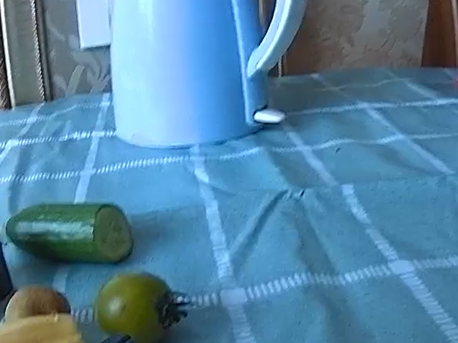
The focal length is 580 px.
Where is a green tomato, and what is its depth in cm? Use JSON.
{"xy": [136, 304], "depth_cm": 22.9}
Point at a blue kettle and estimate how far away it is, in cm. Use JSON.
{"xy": [191, 53], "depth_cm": 47.4}
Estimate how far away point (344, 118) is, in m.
0.555
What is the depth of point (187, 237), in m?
0.332
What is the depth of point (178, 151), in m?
0.482
